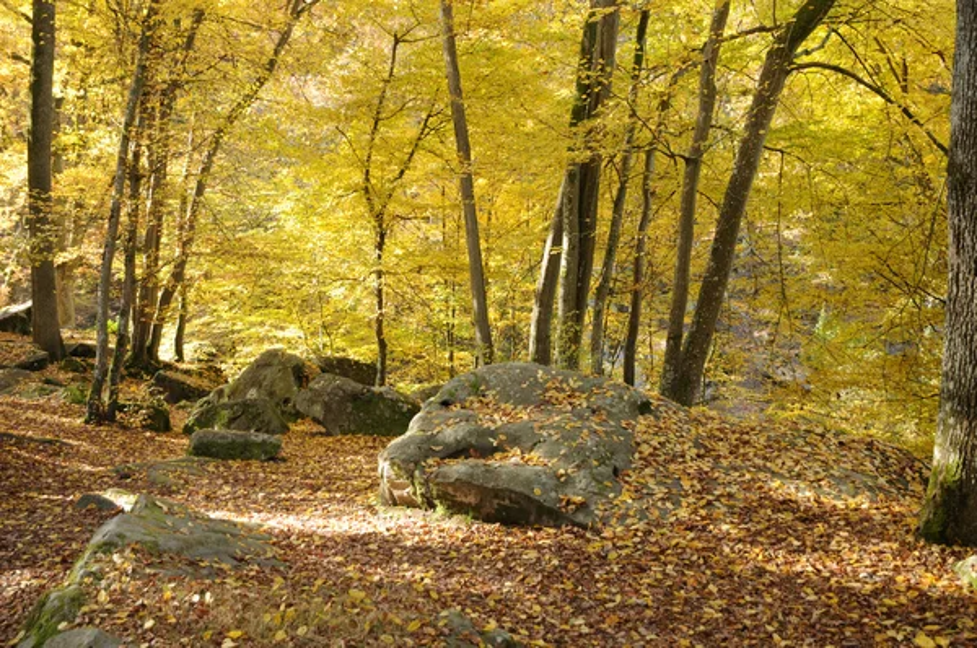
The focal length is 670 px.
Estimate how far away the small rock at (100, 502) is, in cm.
578.9
